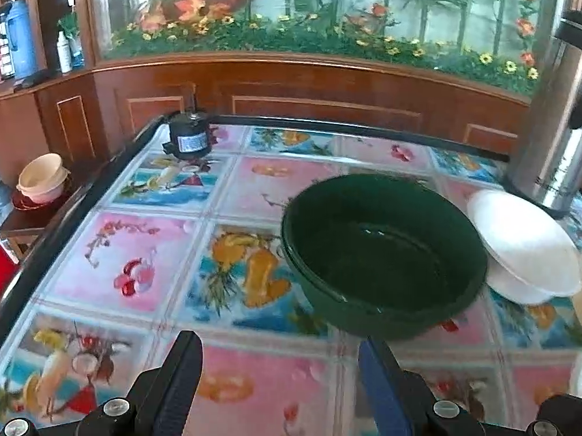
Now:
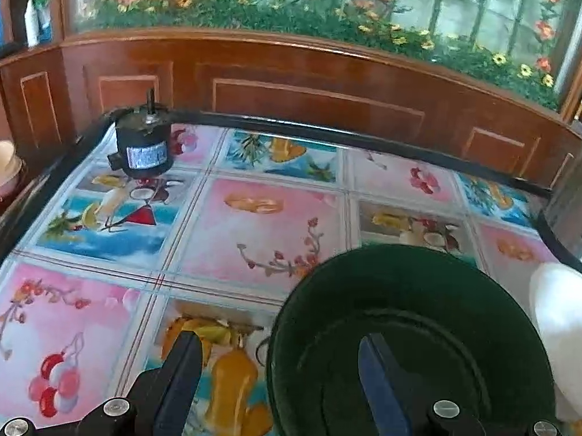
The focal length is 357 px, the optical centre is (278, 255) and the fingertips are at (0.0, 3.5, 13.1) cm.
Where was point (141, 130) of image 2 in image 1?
[189, 123]
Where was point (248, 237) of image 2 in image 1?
[269, 190]
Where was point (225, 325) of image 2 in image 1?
[255, 236]
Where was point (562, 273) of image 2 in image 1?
[504, 197]
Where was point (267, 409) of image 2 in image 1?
[286, 280]
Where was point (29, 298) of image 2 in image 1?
[111, 232]
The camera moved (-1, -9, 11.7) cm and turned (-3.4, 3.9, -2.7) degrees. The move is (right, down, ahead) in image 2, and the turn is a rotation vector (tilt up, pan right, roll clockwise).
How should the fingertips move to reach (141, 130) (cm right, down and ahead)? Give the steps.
In image 1: (189, 123)
Lens distortion: too large to triangulate
Depth by eye ~ 30.6 cm
Right of the camera ~ -13.1 cm
Down from the camera ~ -11.9 cm
Offset = (right, down, depth) - fingertips = (-13.1, -11.9, 30.6) - (0.0, 3.5, 13.1) = (-13.1, -15.4, 17.5) cm
Is that point where the fingertips would close? no
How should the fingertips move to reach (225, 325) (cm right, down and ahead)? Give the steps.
In image 1: (255, 236)
Lens distortion: small
Without the rotation = (255, 236) rotated by (3.4, -3.9, 2.7) degrees = (232, 213)
Shift in y = 213 - 325 = -112 px
Pixels from centre = 213 - 255 = -42 px
Depth = (focal length * move down - pixels from centre * move ahead) / shift = (357 * (-9) - (-42) * 11.7) / (-112) = (-3213 - (-491.4)) / (-112) = -2721.6 / (-112) = 24.3 cm
Right of the camera ~ -3.7 cm
Down from the camera ~ 4.9 cm
Offset = (right, down, depth) - fingertips = (-3.7, 4.9, 24.3) - (0.0, 3.5, 13.1) = (-3.7, 1.4, 11.2) cm
Is that point where the fingertips would close? no
